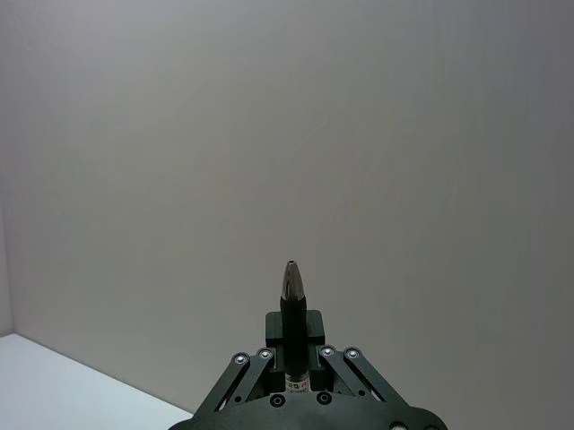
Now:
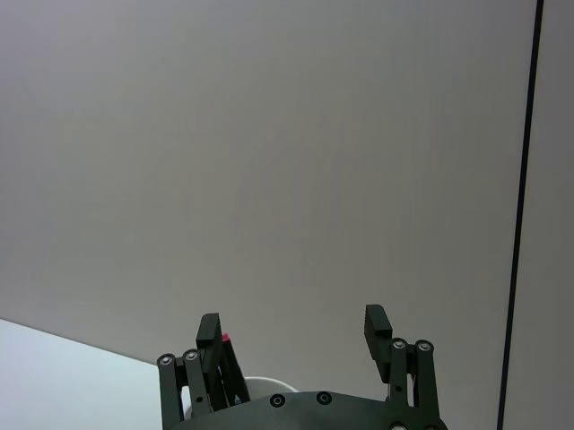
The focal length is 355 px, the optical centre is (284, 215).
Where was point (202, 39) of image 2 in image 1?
[266, 98]
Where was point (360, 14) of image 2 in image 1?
[431, 75]
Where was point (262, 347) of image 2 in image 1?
hidden
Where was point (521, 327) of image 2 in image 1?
out of view
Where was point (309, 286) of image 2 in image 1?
[370, 352]
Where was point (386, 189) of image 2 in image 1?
[458, 254]
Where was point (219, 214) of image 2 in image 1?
[275, 268]
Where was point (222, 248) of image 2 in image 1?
[277, 303]
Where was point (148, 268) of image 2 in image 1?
[201, 317]
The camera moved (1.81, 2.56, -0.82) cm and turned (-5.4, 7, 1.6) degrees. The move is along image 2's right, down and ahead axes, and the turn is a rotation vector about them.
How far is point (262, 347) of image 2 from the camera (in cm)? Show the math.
Match in image 1: hidden, so can't triangulate
Depth by eye ~ 43.2 cm
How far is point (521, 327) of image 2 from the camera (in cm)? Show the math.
Match in image 1: out of view, so can't triangulate
Depth by eye ~ 30.6 cm
